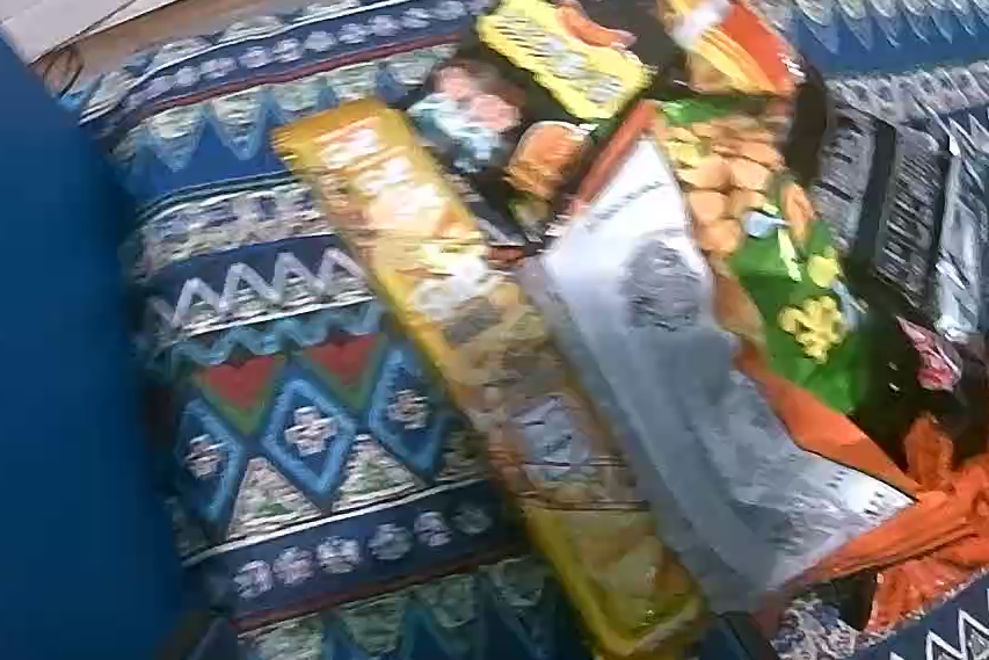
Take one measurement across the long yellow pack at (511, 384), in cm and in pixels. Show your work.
Actual span ≈ 3.6 cm
Edge pixels: (465, 414), (561, 354)
Span in pixels = √((561 - 465)² + (414 - 354)²) = 113 px
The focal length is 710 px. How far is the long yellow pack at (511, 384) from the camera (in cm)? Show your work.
Depth = focal length · actual span / span in pixels = 710 · 3.6 / 113 = 22.6 cm
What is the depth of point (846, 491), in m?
0.163
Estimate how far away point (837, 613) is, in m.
0.222
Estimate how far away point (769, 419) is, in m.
0.180
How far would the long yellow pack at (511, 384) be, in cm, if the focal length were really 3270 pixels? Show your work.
Depth = focal length · actual span / span in pixels = 3270 · 3.6 / 113 = 104.2 cm
